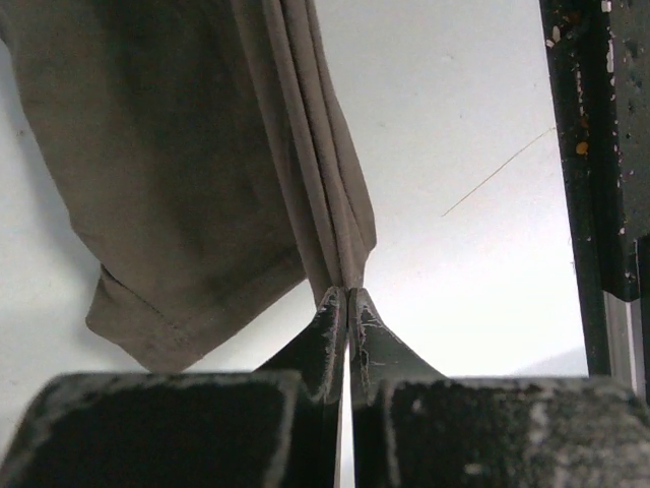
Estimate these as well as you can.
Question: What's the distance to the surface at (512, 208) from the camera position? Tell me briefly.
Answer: The scene depth at the surface at (512, 208) is 23.4 cm.

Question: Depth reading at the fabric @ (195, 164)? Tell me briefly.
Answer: The camera is separated from the fabric @ (195, 164) by 19.9 cm.

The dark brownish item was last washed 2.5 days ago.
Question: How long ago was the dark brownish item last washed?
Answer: It was last washed 2.5 days ago.

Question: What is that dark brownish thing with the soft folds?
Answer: It is a piece of fabric, possibly a garment.

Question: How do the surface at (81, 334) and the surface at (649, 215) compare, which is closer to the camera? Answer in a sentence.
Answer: Between the surface at (81, 334) and the surface at (649, 215), the one more in the foreground is the surface at (81, 334).

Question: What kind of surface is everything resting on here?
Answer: It is a smooth, plain white surface.

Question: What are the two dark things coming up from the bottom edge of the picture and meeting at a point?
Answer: The gripper's jaws

